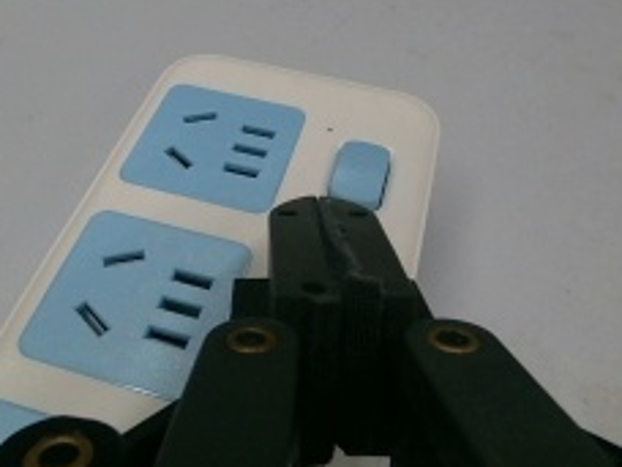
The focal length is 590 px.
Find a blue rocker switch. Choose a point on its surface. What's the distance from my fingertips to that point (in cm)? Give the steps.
Where the fingertips would meet: at (328, 256), depth ≈ 11.2 cm
Blue rocker switch: at (361, 167), depth ≈ 12.9 cm
Ahead = object depth - fingertip depth = 12.9 - 11.2 = 1.7 cm
Right of the fingertips ≈ 0.9 cm
Down from the fingertips ≈ -1.9 cm
Distance = √(ahead² + right² + down²) = √(1.7² + 0.9² + (-1.9)²) = 2.7 cm
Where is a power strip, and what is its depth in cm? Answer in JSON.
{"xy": [252, 135], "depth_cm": 13.6}
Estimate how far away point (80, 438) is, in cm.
6.2
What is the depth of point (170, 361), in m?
0.103
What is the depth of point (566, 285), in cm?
14.6
